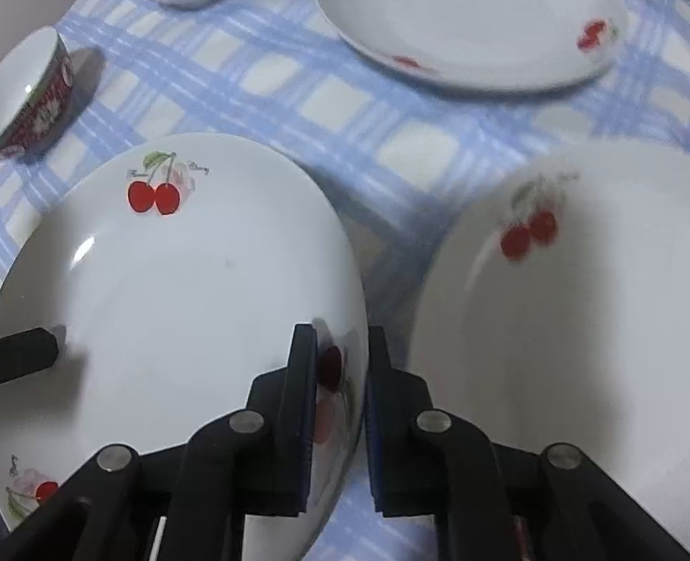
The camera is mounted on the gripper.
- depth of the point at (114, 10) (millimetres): 285
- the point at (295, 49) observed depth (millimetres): 221
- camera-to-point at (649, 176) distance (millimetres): 150
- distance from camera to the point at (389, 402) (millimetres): 89
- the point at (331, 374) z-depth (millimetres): 116
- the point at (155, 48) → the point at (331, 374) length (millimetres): 260
